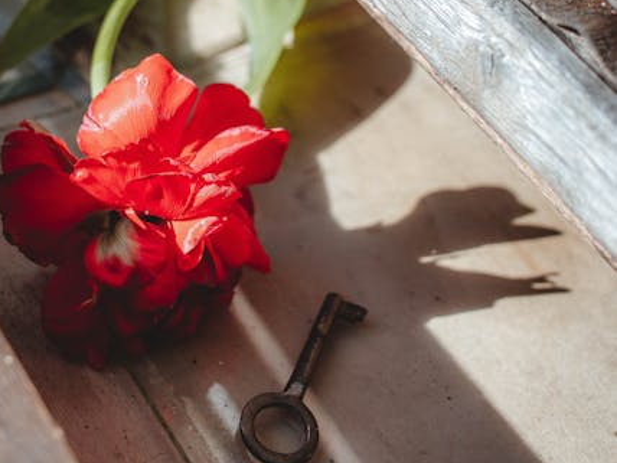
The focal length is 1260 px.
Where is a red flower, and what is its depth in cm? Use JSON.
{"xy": [139, 208], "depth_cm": 33.0}
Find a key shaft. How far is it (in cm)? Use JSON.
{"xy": [319, 338], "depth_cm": 37.6}
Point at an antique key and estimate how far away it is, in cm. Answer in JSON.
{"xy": [297, 391], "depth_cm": 36.5}
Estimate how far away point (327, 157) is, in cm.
44.7
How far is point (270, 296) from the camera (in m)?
0.396
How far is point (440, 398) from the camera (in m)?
0.377
